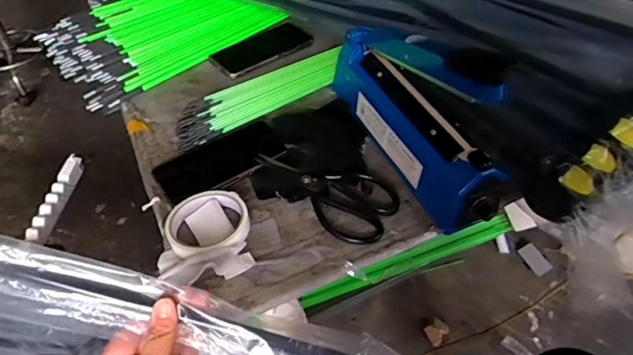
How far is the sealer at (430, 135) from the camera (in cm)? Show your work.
Opposite edges: (349, 29), (492, 217)
Actual span ≈ 28.0 cm
Span in the image = sqrt((492 - 349)^2 + (217 - 29)^2) = 236 px
Focal length ≈ 460 px
Depth = focal length * actual span / span in the image = 460 * 28.0 / 236 = 54.6 cm
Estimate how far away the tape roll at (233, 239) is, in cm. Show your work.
Opposite edges: (164, 233), (247, 210)
Actual span ≈ 9.5 cm
Span in the image = sqrt((247 - 164)^2 + (233 - 210)^2) = 86 px
Depth = focal length * actual span / span in the image = 460 * 9.5 / 86 = 50.8 cm
